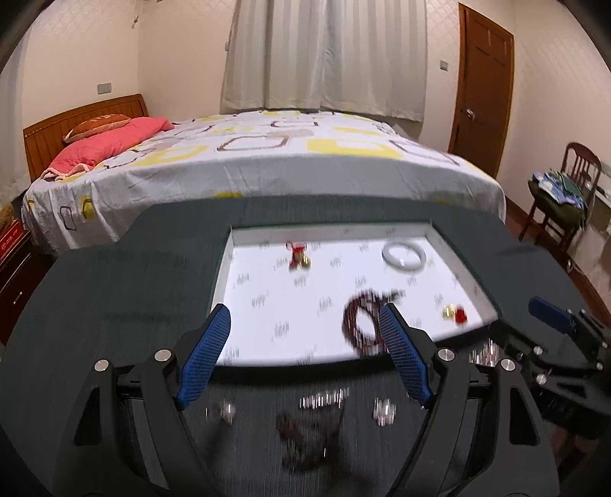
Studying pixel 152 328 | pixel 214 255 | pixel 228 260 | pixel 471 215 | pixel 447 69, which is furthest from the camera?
pixel 447 69

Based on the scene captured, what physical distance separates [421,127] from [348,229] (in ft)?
6.473

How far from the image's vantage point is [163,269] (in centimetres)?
29.6

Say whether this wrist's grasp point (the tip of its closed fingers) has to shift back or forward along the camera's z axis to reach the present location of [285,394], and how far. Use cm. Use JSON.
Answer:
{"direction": "forward", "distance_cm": 4.7}

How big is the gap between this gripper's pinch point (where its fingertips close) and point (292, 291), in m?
0.149

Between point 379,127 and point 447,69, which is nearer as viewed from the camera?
point 379,127

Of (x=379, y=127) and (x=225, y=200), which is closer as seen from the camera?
(x=225, y=200)

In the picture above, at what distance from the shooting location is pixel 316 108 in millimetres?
1601

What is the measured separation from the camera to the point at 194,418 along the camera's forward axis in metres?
0.148

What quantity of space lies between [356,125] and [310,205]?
0.866 metres

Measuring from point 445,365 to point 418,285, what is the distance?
24.4cm

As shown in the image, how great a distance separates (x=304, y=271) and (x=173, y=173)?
47.1 centimetres

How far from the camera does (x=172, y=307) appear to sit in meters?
0.247

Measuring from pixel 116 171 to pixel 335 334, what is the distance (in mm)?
779

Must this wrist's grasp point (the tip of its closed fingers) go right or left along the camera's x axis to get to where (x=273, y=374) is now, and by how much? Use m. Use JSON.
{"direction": "left", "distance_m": 0.028}

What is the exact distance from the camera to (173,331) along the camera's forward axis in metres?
0.220

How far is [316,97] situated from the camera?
1.543 m

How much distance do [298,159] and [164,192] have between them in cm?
36.5

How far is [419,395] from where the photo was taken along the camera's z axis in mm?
61

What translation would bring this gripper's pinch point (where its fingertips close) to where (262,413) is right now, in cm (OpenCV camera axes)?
(-3.7, 10.7, 3.1)

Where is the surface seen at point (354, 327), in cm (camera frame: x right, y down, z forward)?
(5.0, 8.5, 23.3)

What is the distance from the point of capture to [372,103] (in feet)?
5.061

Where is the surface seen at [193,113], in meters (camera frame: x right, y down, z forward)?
(-0.969, -1.144, 1.618)

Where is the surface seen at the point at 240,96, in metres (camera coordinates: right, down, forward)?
(-0.514, -1.173, 1.526)

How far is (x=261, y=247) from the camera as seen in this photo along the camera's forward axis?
0.344 meters

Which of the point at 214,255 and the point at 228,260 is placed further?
the point at 214,255

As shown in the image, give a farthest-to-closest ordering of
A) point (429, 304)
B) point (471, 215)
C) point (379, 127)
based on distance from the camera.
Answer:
point (379, 127) → point (471, 215) → point (429, 304)
